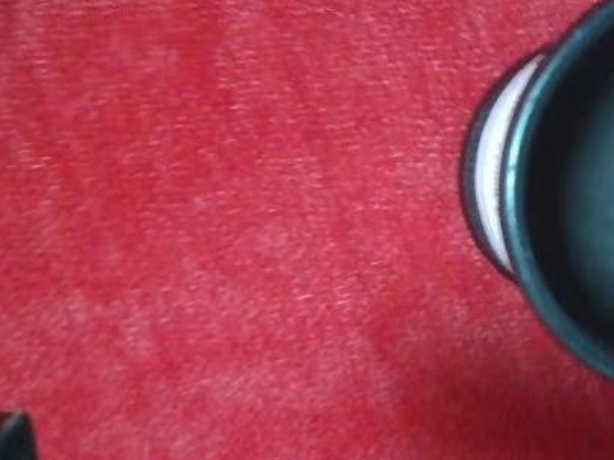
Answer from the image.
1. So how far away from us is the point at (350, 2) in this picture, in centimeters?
27.1 centimeters
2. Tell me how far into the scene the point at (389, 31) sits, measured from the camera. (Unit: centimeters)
27.1 centimeters
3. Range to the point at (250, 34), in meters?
0.272 meters
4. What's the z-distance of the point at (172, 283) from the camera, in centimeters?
27.8 centimeters
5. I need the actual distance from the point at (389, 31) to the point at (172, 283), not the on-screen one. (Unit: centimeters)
9.9 centimeters
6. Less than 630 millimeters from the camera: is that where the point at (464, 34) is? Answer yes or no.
yes
